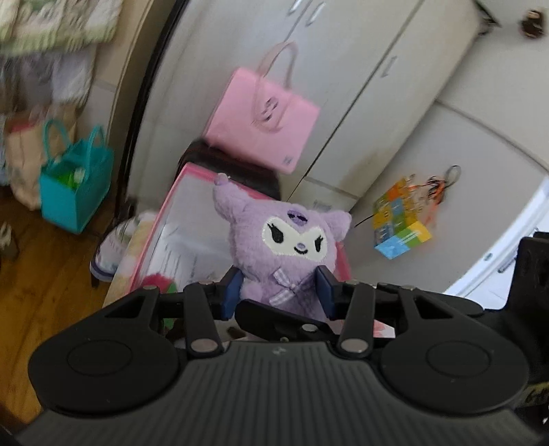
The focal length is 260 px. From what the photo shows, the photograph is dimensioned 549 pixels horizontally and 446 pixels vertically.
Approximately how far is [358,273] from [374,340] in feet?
3.63

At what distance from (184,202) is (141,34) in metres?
0.87

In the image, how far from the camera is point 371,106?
0.92 metres

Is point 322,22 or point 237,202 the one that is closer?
point 237,202

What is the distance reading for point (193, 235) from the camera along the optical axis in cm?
31.6

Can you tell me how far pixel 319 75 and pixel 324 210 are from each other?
659 mm

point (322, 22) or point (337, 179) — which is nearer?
point (322, 22)

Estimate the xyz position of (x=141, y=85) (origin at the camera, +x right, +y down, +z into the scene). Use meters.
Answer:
(-0.352, -0.329, 0.537)

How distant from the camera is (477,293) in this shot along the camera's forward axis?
0.71 metres

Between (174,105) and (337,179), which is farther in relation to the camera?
(337,179)

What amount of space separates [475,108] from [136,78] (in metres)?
1.41

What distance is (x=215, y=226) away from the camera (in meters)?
0.31

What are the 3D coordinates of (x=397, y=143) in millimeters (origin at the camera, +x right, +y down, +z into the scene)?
(552, -318, 1062)

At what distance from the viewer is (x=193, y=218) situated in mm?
299

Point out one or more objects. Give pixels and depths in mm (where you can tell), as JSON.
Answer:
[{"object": "purple plush toy", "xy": [284, 247], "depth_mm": 144}, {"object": "pink box", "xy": [161, 219]}, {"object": "teal bag", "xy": [75, 185]}]

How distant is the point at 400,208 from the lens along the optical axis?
0.87m

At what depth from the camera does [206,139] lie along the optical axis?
77.5cm

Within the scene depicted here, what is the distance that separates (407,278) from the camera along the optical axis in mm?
844
